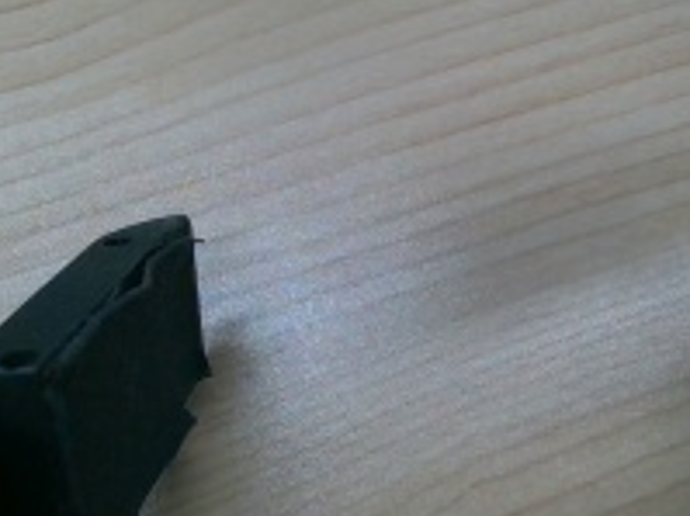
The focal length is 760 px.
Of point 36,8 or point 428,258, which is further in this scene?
point 36,8

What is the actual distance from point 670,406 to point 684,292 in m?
0.02

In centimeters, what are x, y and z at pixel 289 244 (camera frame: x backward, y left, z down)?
(-11.4, 0.8, -0.2)

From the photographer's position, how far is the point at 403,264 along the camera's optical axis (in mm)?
111

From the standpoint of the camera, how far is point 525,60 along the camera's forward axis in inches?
4.99

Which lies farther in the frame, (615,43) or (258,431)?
(615,43)

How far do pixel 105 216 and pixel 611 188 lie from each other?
0.257 ft

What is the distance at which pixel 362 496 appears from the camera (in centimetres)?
9.7

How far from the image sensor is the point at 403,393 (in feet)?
0.34

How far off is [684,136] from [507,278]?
0.04 m

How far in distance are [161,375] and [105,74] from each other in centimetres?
7.0

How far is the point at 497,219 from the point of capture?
0.11 m

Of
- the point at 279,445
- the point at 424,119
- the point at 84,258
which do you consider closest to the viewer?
the point at 84,258

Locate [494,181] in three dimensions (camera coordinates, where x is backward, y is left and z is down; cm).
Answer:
(-11.7, -2.4, -1.2)

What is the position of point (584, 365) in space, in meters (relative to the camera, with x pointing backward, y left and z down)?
(-0.103, -0.033, 0.015)

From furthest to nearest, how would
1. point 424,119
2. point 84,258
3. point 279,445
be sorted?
point 424,119 → point 279,445 → point 84,258

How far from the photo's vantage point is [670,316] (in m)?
0.10

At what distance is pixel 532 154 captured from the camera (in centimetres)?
11.8

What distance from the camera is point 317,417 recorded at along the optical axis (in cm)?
10.2

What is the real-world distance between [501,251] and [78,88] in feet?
0.25

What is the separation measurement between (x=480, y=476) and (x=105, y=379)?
5.1 cm

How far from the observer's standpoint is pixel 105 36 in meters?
0.14

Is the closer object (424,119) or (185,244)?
(185,244)
